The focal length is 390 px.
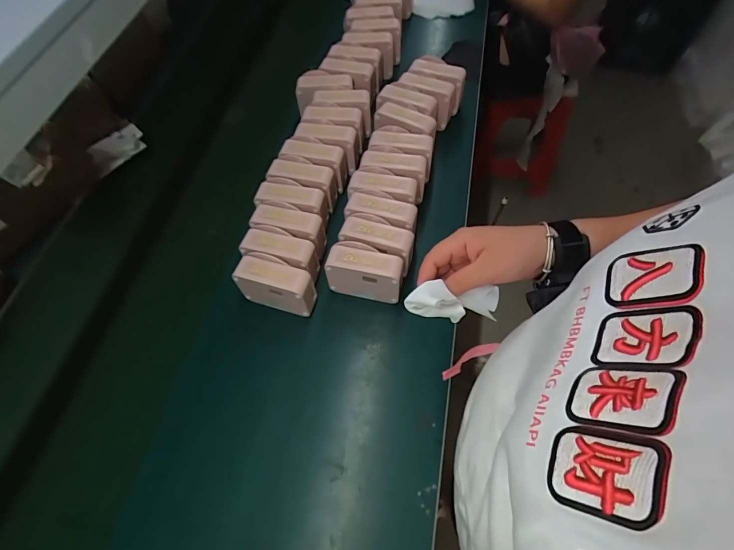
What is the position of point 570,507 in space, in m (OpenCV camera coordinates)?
(0.100, 0.115, 0.191)

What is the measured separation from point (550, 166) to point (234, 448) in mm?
1500

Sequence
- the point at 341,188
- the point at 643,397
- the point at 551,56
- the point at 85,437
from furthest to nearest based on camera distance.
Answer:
1. the point at 551,56
2. the point at 341,188
3. the point at 85,437
4. the point at 643,397

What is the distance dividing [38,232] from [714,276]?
1.058 meters

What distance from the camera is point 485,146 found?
137.0 centimetres

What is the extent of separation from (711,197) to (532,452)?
198mm

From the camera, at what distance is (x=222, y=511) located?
62.0 centimetres

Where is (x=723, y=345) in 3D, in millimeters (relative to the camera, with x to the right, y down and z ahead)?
(172, 34, 187)

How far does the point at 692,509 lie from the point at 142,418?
71.6 cm

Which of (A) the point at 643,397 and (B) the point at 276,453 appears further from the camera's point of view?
(B) the point at 276,453

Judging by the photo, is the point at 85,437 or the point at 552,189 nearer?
the point at 85,437

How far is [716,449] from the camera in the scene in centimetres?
15.8

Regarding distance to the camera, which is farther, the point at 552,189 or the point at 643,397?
the point at 552,189

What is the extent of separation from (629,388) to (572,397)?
0.031m

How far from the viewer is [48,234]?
2.714 ft

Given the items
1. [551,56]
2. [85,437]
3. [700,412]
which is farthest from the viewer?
[551,56]

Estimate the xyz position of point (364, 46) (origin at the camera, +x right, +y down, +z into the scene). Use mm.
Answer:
(-6, -535, 906)

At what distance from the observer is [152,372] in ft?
2.191

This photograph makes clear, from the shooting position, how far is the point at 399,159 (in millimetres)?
725

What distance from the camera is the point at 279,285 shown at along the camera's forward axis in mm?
619

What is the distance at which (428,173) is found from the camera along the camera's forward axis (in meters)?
0.780

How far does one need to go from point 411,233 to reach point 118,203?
2.373 ft

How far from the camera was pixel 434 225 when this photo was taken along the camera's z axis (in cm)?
75.7
